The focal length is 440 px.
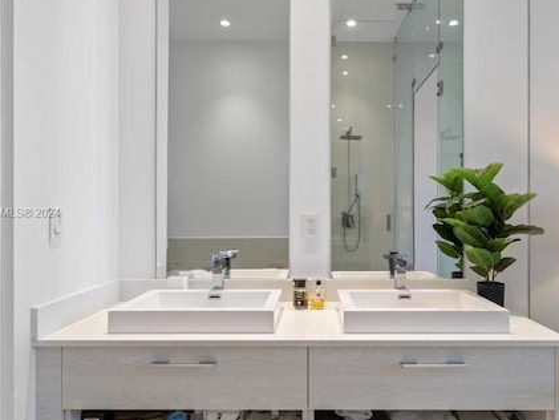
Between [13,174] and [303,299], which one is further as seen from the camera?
[303,299]

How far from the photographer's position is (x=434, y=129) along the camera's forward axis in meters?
1.93

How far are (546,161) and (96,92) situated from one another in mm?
1830

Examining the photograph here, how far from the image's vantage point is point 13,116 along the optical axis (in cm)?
124

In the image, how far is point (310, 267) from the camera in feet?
6.31

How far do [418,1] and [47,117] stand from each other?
1.60 metres

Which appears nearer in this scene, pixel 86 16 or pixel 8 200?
pixel 8 200

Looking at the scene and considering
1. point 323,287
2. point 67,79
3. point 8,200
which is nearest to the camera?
point 8,200

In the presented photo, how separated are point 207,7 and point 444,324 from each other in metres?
1.64

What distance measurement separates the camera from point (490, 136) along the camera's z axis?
183 cm

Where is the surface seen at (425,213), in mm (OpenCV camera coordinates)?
(651, 15, 1903)

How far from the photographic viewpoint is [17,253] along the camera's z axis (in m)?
1.26

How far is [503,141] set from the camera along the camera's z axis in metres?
1.82

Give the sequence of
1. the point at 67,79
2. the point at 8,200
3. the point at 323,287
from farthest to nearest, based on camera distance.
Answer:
the point at 323,287
the point at 67,79
the point at 8,200

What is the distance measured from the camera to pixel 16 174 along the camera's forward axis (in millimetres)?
1257

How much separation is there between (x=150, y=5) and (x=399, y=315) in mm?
1647

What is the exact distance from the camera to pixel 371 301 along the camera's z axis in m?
1.69

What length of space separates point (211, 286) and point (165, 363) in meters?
0.59

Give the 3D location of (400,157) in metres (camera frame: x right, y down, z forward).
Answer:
(0.54, -0.23, 1.93)

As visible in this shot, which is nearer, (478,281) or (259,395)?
(259,395)

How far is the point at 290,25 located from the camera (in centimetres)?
194

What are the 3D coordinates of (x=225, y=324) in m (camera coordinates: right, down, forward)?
(-0.17, 0.36, 1.38)

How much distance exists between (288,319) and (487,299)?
75 cm
